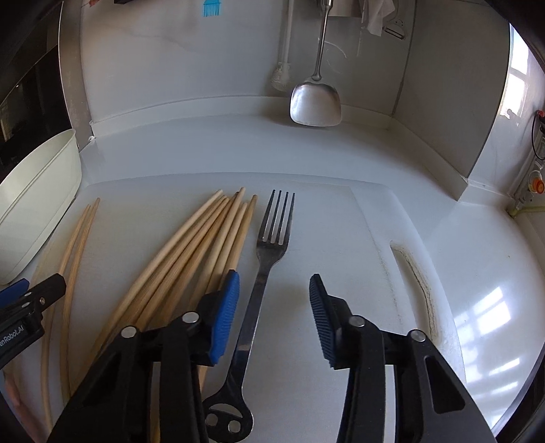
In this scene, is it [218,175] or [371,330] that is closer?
[371,330]

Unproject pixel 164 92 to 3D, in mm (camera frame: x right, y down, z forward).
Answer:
(-226, -275, 338)

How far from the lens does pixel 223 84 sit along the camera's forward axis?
351 millimetres

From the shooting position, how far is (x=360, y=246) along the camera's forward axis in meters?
0.154

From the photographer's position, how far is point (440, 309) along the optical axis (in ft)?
0.378

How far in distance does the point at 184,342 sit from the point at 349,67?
0.495m

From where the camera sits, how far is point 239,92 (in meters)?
0.368

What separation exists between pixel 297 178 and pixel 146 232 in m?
0.150

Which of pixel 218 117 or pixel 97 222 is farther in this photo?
pixel 218 117

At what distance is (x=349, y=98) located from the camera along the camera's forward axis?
384mm

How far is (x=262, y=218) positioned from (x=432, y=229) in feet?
0.637

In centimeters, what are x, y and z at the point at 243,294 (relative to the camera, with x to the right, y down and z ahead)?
(-1.8, 4.4, 12.1)

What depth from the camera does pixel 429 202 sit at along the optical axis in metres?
0.230

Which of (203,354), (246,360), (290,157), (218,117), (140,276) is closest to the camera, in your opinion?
(203,354)

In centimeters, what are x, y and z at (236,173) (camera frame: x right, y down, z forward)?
(-3.8, -5.0, 21.1)

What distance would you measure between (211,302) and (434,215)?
270 millimetres

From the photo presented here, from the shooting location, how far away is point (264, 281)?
12.6 cm

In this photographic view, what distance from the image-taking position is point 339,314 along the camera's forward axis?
0.256 ft

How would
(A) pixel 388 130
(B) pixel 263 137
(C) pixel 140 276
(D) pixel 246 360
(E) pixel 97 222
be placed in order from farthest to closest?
1. (A) pixel 388 130
2. (B) pixel 263 137
3. (E) pixel 97 222
4. (C) pixel 140 276
5. (D) pixel 246 360

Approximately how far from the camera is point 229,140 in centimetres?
29.0

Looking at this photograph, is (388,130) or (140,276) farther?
(388,130)

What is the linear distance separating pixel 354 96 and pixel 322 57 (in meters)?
0.116

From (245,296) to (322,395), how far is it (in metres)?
0.075
